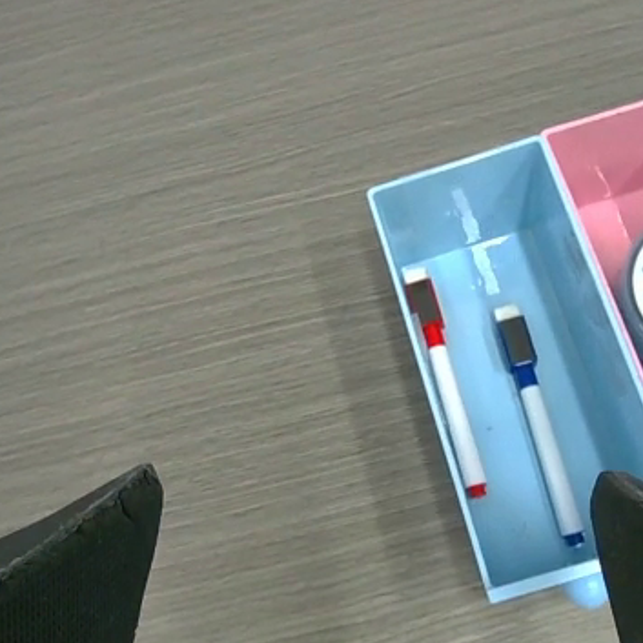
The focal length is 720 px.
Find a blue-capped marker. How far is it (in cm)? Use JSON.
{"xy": [510, 323], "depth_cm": 32.2}
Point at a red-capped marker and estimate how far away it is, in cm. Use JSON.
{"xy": [421, 292], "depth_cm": 33.4}
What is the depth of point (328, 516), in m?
0.321
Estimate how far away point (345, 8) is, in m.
0.403
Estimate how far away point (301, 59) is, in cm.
39.5
